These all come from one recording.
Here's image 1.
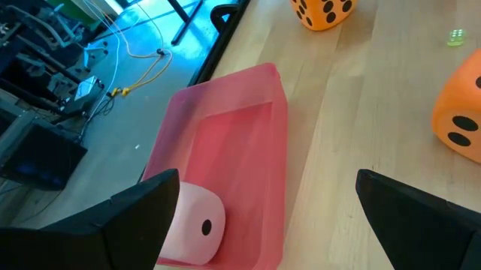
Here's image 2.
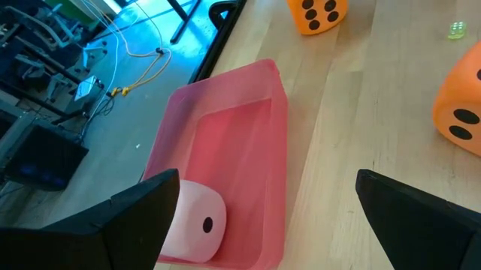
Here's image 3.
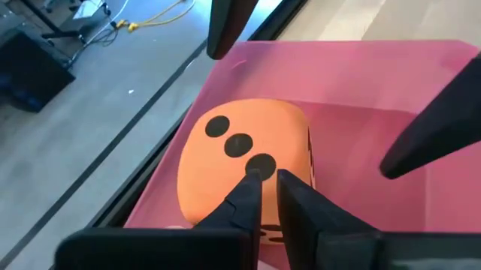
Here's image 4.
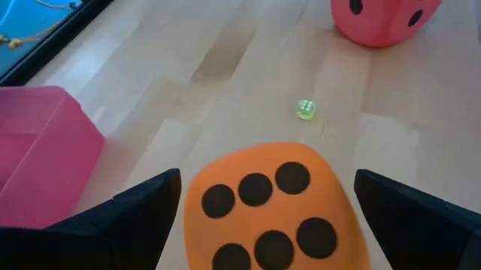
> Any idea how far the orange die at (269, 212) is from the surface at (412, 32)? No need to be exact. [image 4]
Roughly 0.29 m.
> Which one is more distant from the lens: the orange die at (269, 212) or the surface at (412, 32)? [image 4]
The surface at (412, 32) is more distant.
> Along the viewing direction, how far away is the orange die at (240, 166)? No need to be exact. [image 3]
Somewhere near 0.13 m.
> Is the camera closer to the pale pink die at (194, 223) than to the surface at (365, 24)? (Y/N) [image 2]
Y.
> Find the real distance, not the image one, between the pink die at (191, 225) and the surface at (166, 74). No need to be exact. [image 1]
2.40 m
